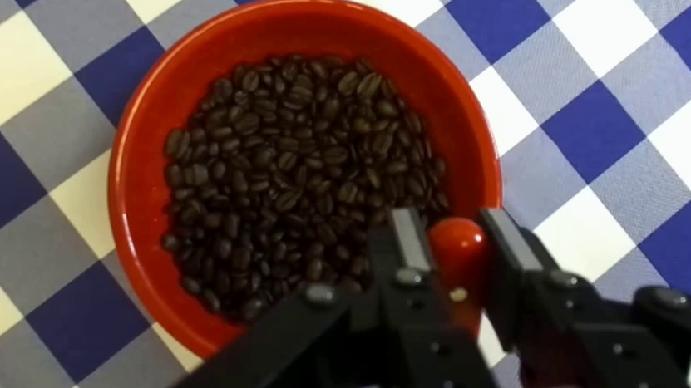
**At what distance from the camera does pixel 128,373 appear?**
29.6 centimeters

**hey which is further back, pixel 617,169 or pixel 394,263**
pixel 617,169

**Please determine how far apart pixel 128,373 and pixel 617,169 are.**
27.5 centimeters

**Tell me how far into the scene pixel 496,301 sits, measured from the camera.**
14.8 centimeters

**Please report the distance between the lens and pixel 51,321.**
29.3 centimeters

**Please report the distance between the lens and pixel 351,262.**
29.5 centimeters

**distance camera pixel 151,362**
29.8 centimeters

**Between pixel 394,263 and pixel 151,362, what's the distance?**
20.0 centimeters

